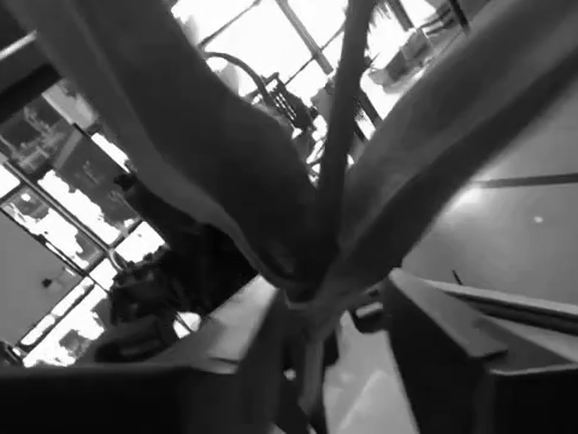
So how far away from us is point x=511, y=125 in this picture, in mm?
Roughly 74 mm.
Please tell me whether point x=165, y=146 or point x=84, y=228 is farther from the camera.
Point x=84, y=228 is more distant.
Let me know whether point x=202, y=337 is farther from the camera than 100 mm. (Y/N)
N
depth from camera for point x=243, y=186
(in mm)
About 88 mm.
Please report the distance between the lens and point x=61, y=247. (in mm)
Roughly 3075 mm.
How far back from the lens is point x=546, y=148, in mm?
I'd say 2116 mm.
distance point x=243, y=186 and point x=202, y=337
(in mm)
They're about 35 mm apart.
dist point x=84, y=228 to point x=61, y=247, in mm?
Close to 223 mm.
